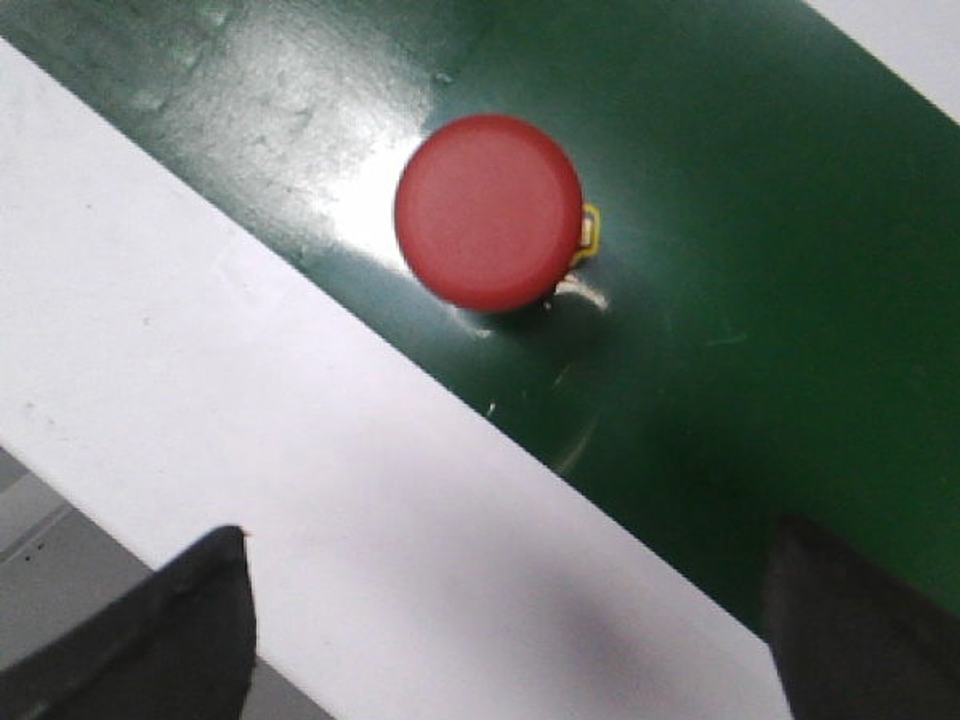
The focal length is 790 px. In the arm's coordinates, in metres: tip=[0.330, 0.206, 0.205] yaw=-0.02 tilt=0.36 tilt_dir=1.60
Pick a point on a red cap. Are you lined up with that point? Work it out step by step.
Red cap: pixel (489, 199)
Spot straight below the gripper: (534, 451)
Offset right in the image ≈ -0.006 m
Offset up in the image ≈ 0.065 m
Image right, in the arm's axes = (cos(yaw), sin(yaw)) = (cos(-0.02), sin(-0.02)) = (1.000, -0.020)
Image up, in the arm's axes = (-sin(yaw), cos(yaw)) = (0.020, 1.000)
Move = offset right * image right + offset up * image up = -0.006 * (1.000, -0.020) + 0.065 * (0.020, 1.000) = (-0.005, 0.065) m
Target = tip + move = (0.330, 0.206) + (-0.005, 0.065) = (0.325, 0.271) m
Length of the move = sqrt((-0.005)^2 + 0.065^2) = 0.065 m
Lined up (within 0.02 m)? 0.065 >= 0.02, so no
